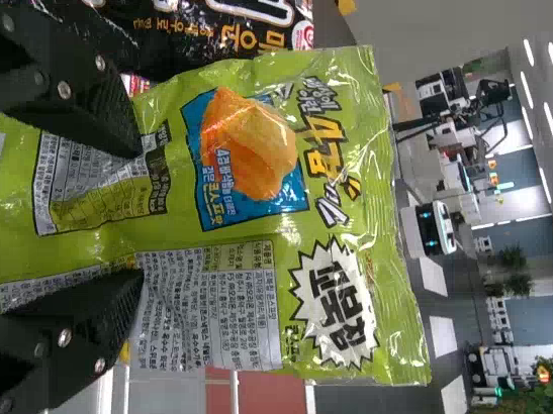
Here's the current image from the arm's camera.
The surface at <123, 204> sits 5.9 inches from the camera.
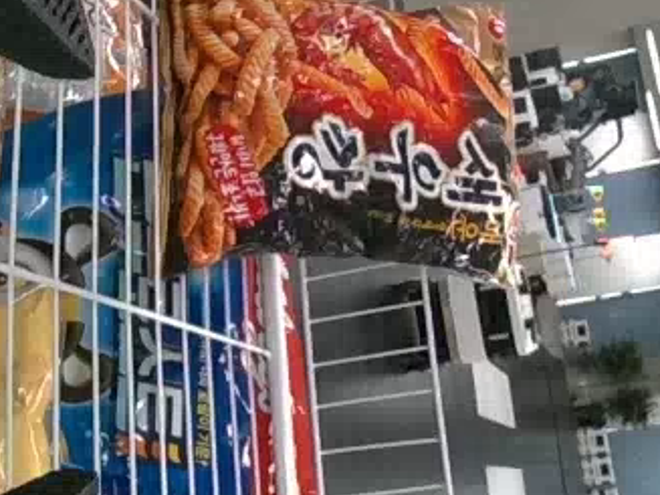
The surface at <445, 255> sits 17.3 inches from the camera.
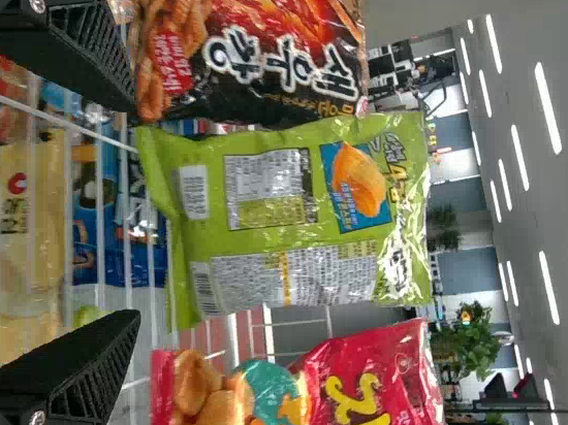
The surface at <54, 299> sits 12.4 inches from the camera.
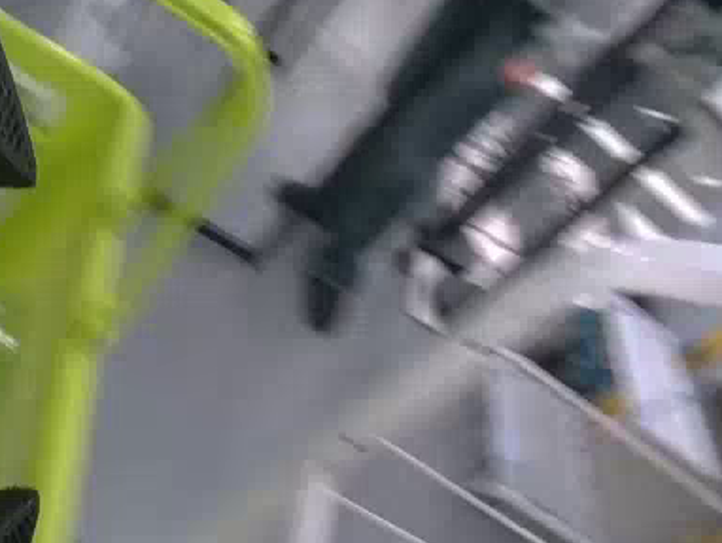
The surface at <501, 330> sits 10.8 inches from the camera.
